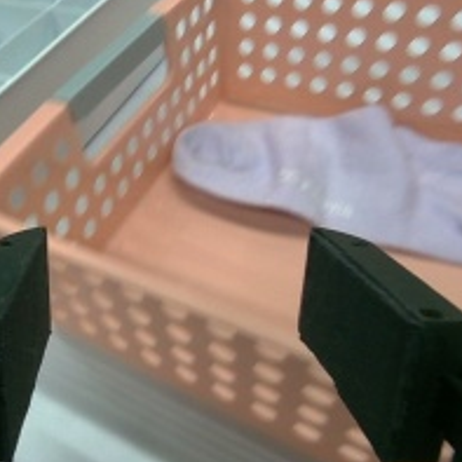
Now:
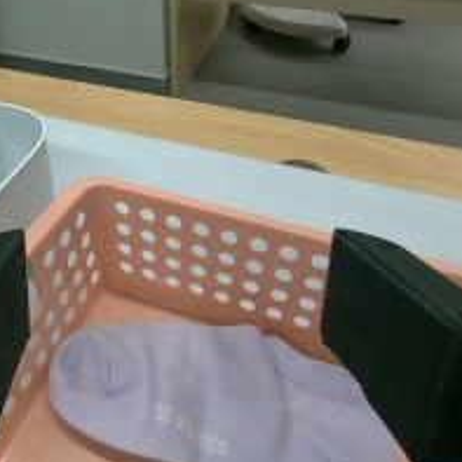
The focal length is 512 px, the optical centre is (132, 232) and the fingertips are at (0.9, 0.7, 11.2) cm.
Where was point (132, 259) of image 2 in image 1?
[252, 59]
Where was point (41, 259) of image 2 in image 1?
[173, 28]
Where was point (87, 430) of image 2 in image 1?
[214, 188]
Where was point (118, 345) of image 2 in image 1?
[239, 135]
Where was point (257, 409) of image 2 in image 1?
[384, 177]
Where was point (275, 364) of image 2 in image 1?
[402, 146]
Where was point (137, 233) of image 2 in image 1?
[261, 23]
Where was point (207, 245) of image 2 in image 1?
[337, 23]
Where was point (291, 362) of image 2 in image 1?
[420, 146]
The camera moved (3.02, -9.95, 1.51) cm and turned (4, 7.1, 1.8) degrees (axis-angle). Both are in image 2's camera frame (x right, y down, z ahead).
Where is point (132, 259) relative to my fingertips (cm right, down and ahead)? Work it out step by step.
Match in image 1: (252, 59)
Lens distortion: small
Without the rotation = (252, 59) rotated by (-4, -7.1, -1.8) degrees = (180, 98)
Parallax in y = 98 - 259 = -161 px
Pixels from centre = 98 - 232 = -134 px
Depth = (focal length × move down - pixels from centre × move ahead) / parallax = (512 × (-9.95) - (-134) × 1.51) / (-161) = (-5094.4 - (-202.34)) / (-161) = -4892.06 / (-161) = 30.4 cm
Right of the camera = (x - centre x) × depth / focal length = (132 - 132) × 30.4 / 512 = 0.0 cm
Down from the camera = (y - centre y) × depth / focal length = (259 - 232) × 30.4 / 512 = 1.6 cm
Offset = (right, down, depth) - fingertips = (0.0, 1.6, 30.4) - (0.9, 0.7, 11.2) = (-0.9, 0.9, 19.2) cm
If I closed now, would that point be between the fingertips? no
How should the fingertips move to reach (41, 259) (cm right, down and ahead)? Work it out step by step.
Match in image 1: (173, 28)
Lens distortion: small
Without the rotation = (173, 28) rotated by (-4, -7.1, -1.8) degrees = (104, 68)
Parallax in y = 68 - 259 = -191 px
Pixels from centre = 68 - 232 = -164 px
Depth = (focal length × move down - pixels from centre × move ahead) / parallax = (512 × (-9.95) - (-164) × 1.51) / (-191) = (-5094.4 - (-247.64)) / (-191) = -4846.76 / (-191) = 25.4 cm
Right of the camera = (x - centre x) × depth / focal length = (41 - 132) × 25.4 / 512 = -4.5 cm
Down from the camera = (y - centre y) × depth / focal length = (259 - 232) × 25.4 / 512 = 1.3 cm
Offset = (right, down, depth) - fingertips = (-4.5, 1.3, 25.4) - (0.9, 0.7, 11.2) = (-5.4, 0.6, 14.2) cm
If I closed now, would that point be between the fingertips? no
